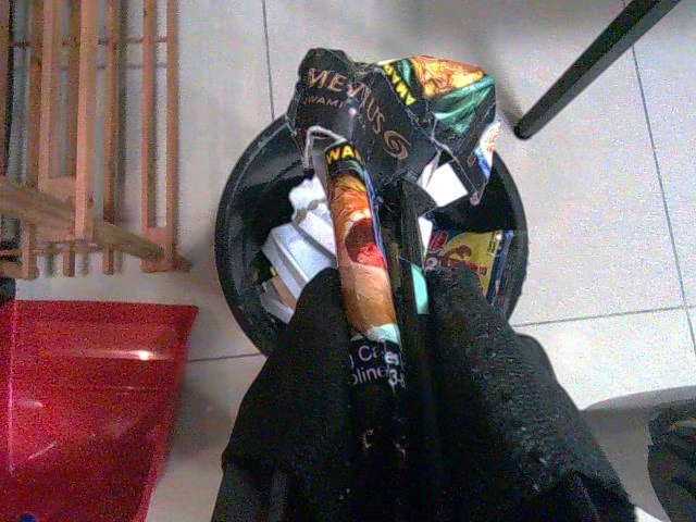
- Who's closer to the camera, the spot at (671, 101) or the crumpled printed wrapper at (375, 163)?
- the crumpled printed wrapper at (375, 163)
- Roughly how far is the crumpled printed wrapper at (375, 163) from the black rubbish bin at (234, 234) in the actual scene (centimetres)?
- 28.0 centimetres
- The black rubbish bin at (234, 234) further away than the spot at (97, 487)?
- nope
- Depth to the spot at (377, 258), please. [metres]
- 0.083 metres
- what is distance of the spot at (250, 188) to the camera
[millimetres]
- 400 millimetres
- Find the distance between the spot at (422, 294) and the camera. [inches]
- 3.2 inches
